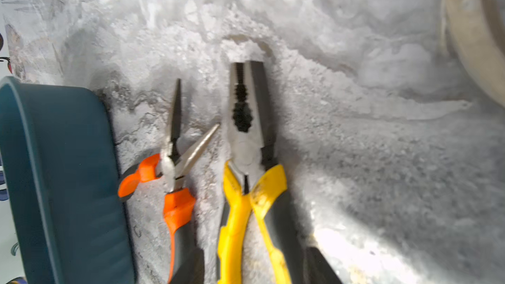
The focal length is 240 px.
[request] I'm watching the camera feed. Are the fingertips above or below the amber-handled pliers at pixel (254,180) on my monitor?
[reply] Below
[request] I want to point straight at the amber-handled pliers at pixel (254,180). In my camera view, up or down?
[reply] Up
